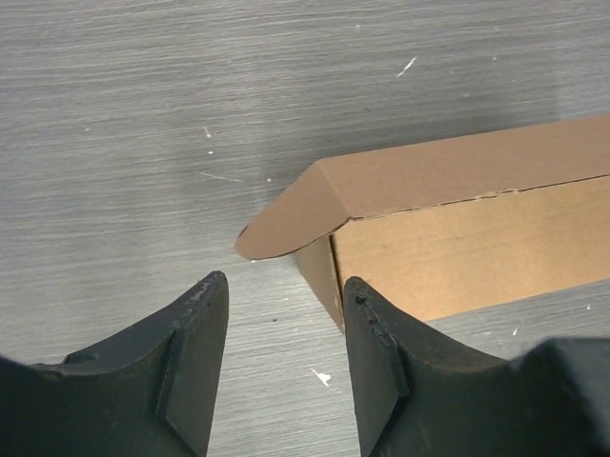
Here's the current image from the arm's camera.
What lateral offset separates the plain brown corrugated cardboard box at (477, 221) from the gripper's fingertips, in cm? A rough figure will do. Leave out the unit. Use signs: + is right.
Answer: +9
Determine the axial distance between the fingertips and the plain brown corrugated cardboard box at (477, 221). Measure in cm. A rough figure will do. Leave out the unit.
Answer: 5
